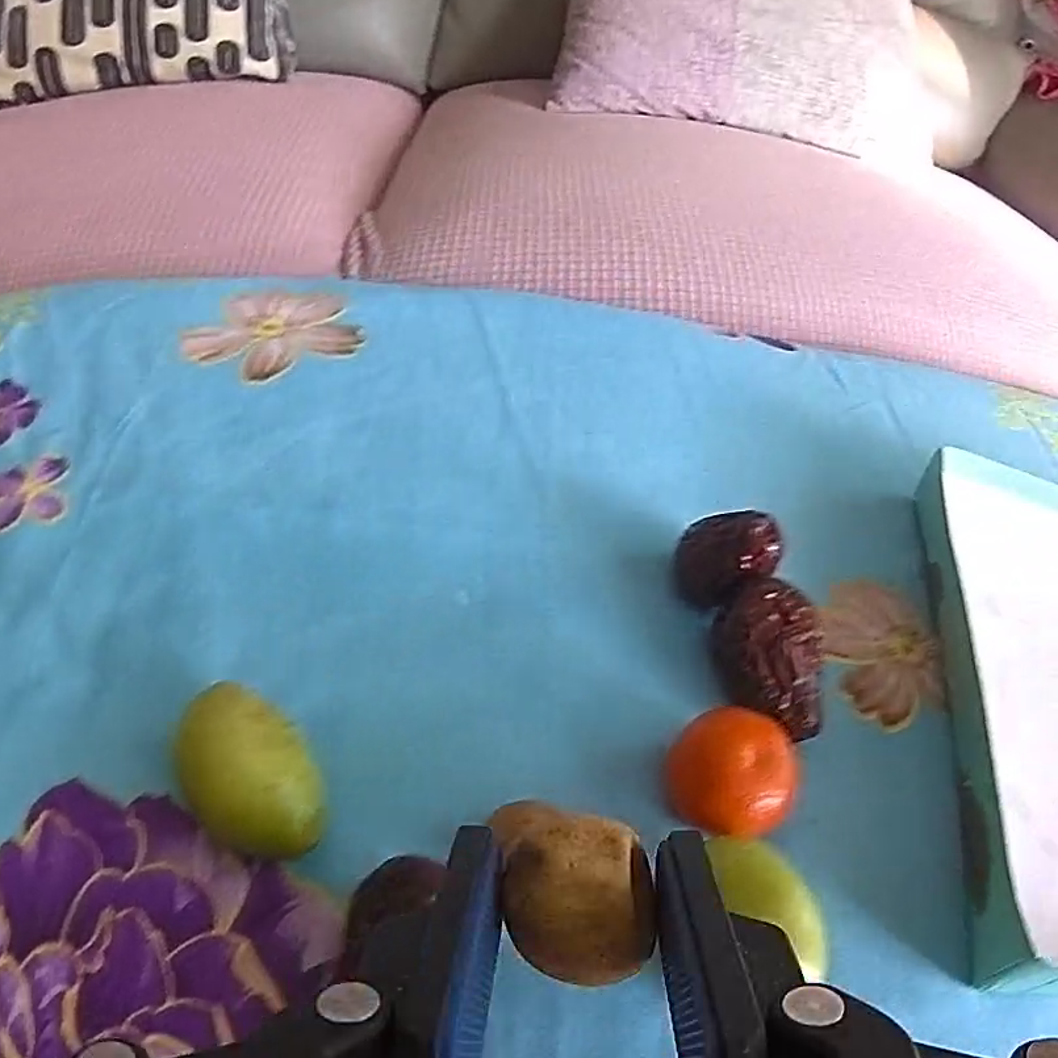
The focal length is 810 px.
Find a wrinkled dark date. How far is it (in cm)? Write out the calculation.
Location: (764, 640)
Edge pixels: (713, 658), (822, 658)
Span in pixels = 822 - 713 = 109 px
Actual span: about 3.6 cm
Depth = focal length * actual span / span in pixels = 810 * 3.6 / 109 = 26.8 cm
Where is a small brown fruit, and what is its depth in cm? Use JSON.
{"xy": [573, 890], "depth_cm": 10.9}
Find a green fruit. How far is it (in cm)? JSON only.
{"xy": [245, 770], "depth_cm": 19.1}
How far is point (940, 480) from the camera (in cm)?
31.0
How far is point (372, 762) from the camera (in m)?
0.228
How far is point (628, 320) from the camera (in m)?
0.394
